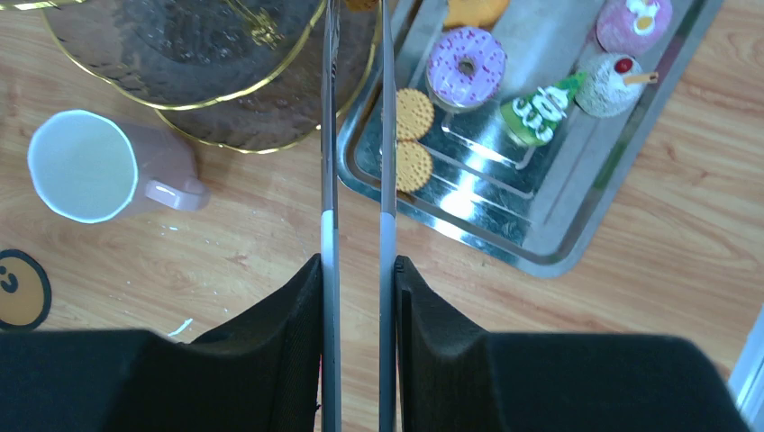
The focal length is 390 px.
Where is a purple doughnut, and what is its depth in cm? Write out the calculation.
Location: (468, 58)
Edge pixels: (455, 106), (477, 28)
Span in the image = sqrt((477 - 455)^2 + (106 - 28)^2) = 81 px
Physical span: about 6.7 cm
Distance = focal length * physical span / span in the image = 390 * 6.7 / 81 = 32.3 cm
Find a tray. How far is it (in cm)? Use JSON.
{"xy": [518, 200], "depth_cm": 37.6}
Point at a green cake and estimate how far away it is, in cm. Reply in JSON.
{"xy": [534, 116], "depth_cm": 32.7}
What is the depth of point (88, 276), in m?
0.41
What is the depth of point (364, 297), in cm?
39.5
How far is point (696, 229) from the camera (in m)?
0.37
